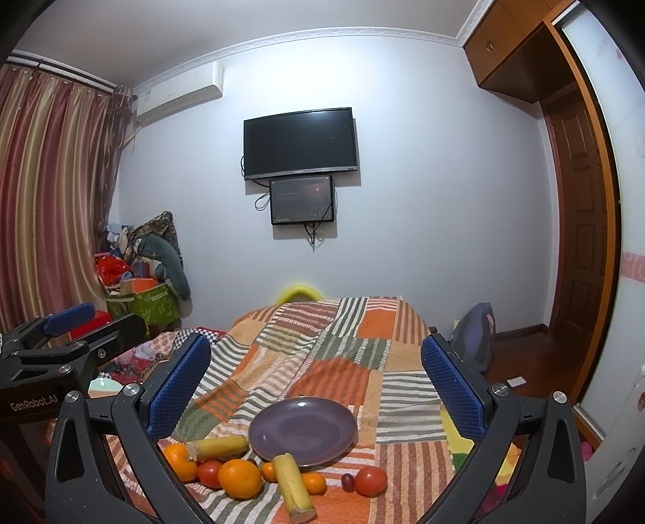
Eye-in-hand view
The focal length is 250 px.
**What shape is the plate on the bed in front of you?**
Round.

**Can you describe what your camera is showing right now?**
Robot grippers with blue pads reach over a bed with a striped patchwork cover, where a plate sits among fruit and vegetables, with a screen mounted on the pale wall behind.

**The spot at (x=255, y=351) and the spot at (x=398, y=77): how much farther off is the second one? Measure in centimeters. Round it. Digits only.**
63

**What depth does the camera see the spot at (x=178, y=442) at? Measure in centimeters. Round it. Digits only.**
32

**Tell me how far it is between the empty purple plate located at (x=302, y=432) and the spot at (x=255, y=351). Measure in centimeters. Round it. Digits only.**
34

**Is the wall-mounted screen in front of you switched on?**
No, it's dark.

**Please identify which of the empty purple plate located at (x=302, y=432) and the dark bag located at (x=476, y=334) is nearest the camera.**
empty purple plate

